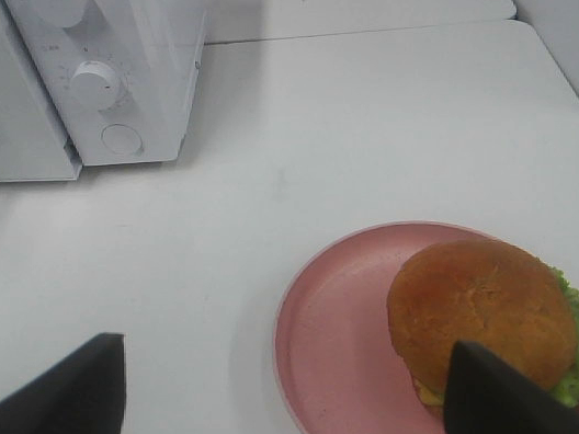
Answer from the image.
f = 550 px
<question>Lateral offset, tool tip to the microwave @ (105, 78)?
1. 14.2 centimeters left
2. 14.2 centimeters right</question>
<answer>1</answer>
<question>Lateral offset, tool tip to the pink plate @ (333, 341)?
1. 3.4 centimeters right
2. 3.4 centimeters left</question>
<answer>1</answer>
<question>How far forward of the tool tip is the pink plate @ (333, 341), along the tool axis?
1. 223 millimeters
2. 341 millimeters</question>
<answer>1</answer>
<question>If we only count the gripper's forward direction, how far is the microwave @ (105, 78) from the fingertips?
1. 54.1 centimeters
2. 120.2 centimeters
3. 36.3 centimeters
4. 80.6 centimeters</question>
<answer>3</answer>
